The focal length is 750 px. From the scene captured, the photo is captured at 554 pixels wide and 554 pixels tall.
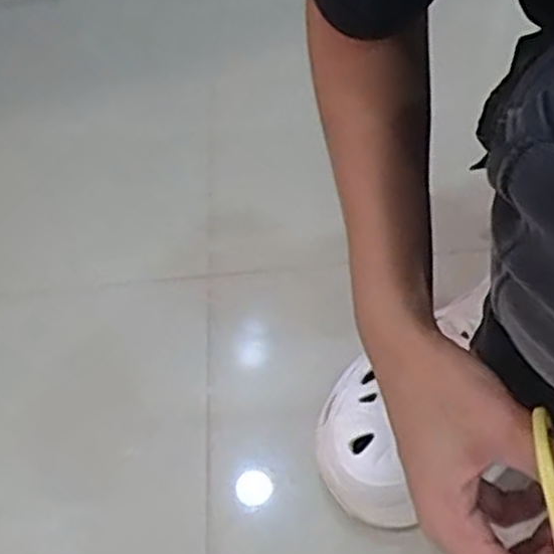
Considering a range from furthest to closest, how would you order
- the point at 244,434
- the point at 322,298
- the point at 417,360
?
the point at 322,298, the point at 244,434, the point at 417,360

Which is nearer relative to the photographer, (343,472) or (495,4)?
(495,4)

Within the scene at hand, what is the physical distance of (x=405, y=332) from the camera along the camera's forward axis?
0.348 meters

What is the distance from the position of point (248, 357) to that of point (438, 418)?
278mm

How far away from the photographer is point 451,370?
1.068ft

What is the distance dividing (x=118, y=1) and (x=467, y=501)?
3.236 ft

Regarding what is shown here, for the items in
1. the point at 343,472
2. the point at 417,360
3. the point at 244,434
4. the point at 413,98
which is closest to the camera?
the point at 417,360

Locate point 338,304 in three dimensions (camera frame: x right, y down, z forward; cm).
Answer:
(4.9, 2.1, 60.8)

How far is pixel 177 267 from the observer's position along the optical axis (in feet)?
2.082

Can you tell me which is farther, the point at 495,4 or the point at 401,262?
the point at 495,4

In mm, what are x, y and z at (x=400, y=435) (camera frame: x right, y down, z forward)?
(57, 73, 357)

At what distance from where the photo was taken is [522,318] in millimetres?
228

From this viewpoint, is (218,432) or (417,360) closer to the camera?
(417,360)

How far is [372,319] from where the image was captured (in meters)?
0.364

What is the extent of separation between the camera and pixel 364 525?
49.8 centimetres

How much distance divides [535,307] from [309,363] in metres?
0.372

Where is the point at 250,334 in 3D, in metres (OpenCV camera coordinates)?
(-0.020, 0.044, 0.600)

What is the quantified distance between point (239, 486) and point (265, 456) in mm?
27

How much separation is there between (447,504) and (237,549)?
21.8cm

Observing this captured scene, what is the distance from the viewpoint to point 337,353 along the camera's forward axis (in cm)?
57.9

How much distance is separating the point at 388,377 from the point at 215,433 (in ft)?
0.720

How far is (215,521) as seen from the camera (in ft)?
1.672

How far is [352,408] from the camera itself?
49.7cm
